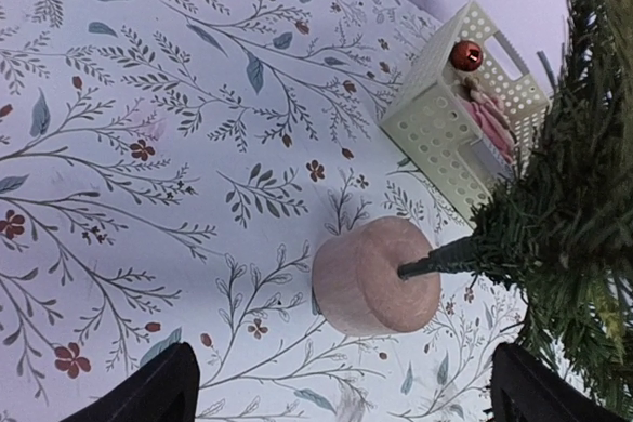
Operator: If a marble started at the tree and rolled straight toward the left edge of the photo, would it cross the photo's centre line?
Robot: yes
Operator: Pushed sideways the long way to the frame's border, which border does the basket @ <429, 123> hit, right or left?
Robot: left
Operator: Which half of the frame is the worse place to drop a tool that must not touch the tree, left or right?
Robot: right
